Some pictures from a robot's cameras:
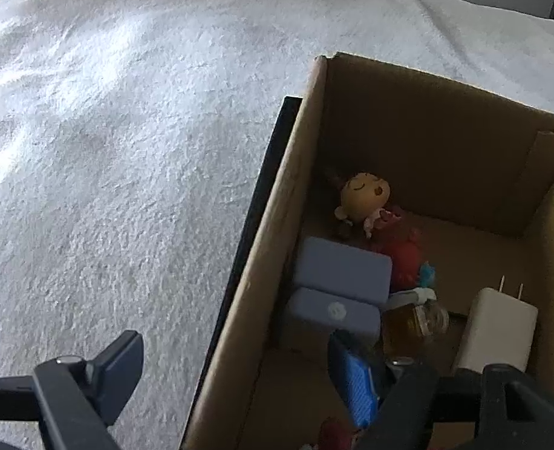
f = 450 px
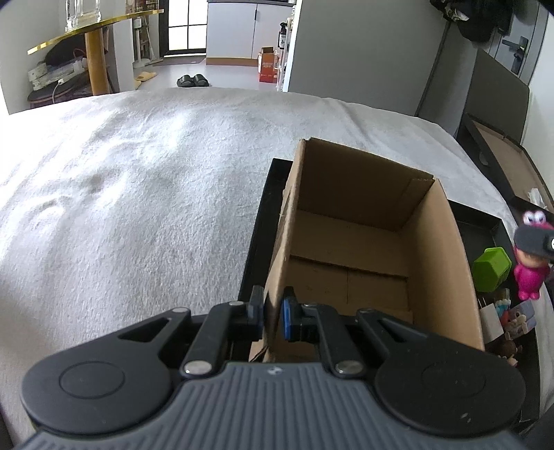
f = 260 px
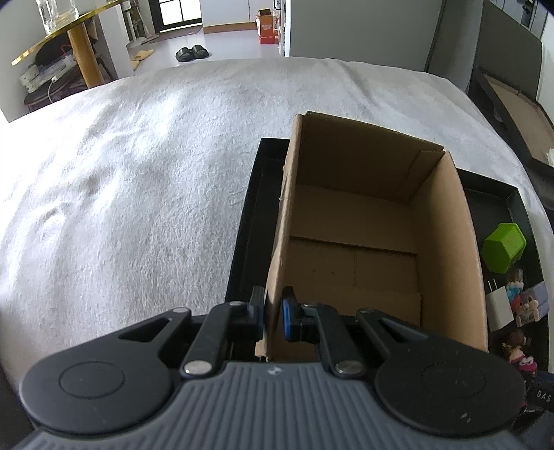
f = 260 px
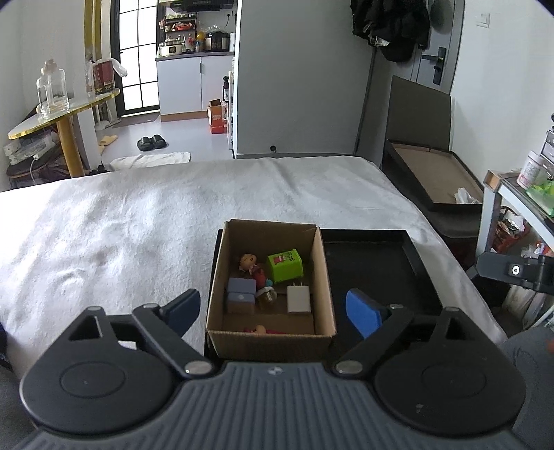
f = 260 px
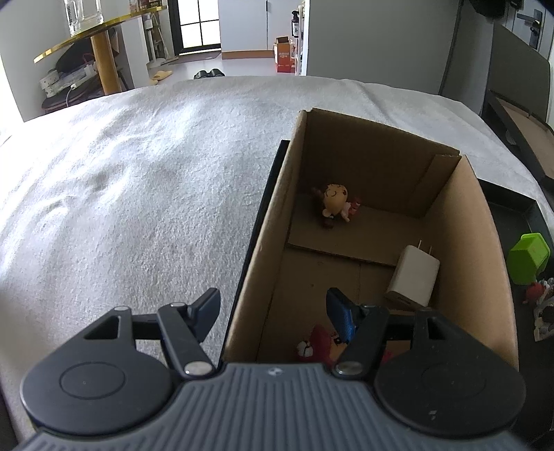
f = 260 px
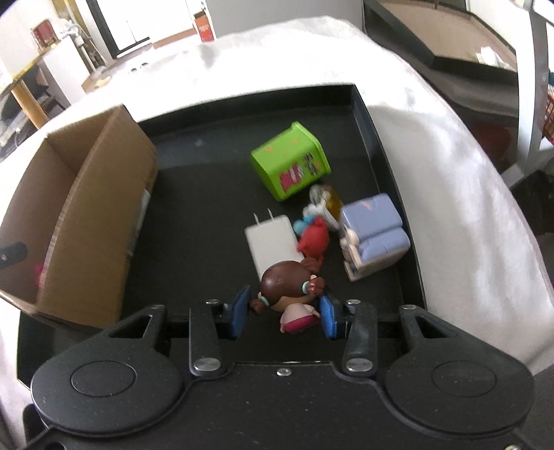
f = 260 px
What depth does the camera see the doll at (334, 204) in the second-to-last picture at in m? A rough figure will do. 0.21
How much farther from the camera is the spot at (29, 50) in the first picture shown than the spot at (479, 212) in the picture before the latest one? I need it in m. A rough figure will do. 0.30
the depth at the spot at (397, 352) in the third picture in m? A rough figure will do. 0.06
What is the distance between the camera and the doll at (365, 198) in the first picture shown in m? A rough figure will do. 0.23
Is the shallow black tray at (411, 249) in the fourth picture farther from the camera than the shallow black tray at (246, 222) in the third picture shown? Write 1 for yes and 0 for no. 1
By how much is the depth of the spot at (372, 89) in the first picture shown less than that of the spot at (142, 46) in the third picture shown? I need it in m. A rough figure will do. 1.74
